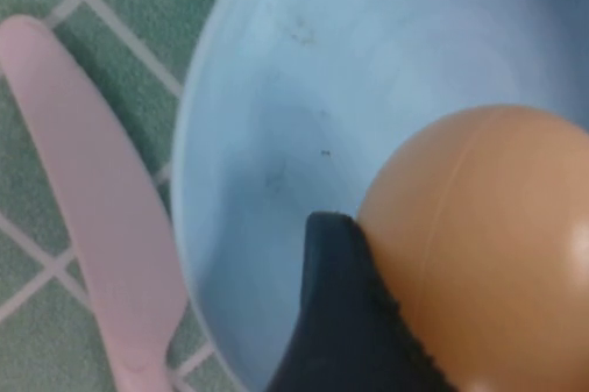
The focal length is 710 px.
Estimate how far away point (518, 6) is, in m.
0.150
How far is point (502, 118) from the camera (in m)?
0.114
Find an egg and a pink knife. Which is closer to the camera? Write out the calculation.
Egg: pixel (474, 216), depth ≈ 10.5 cm
Pink knife: pixel (106, 194), depth ≈ 15.6 cm
Depths: 10.5 < 15.6
Answer: egg
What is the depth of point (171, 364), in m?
0.169
